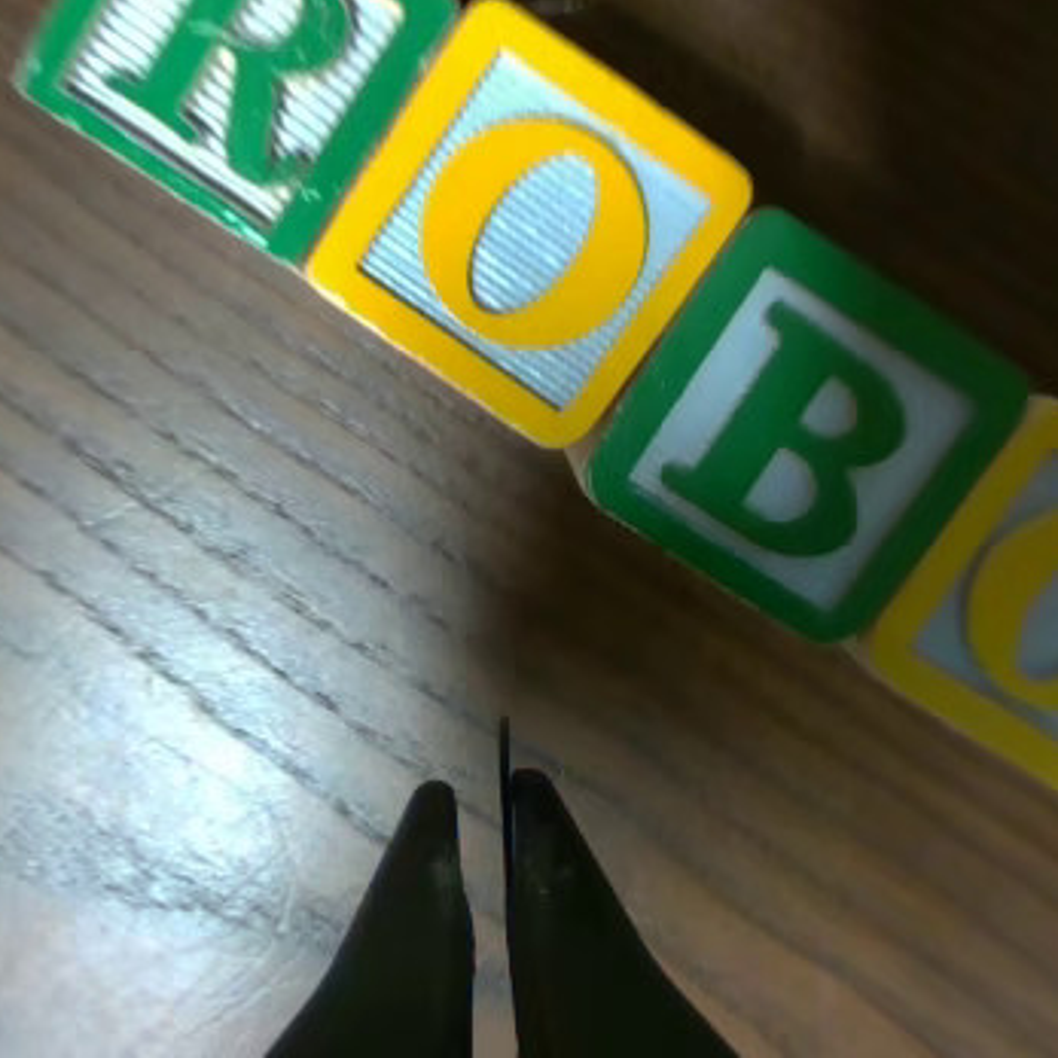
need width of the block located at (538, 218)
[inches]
approximately 1 inch
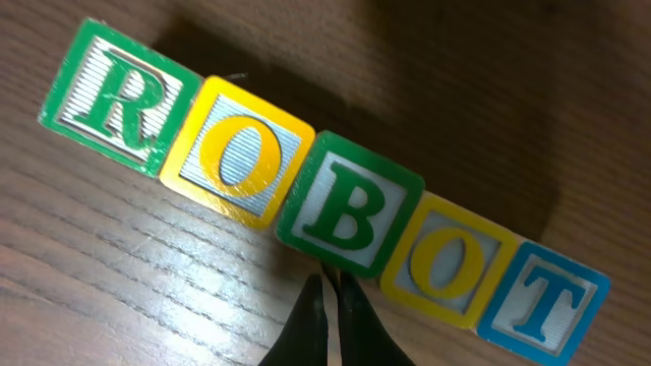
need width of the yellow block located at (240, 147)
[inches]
approximately 1 inch
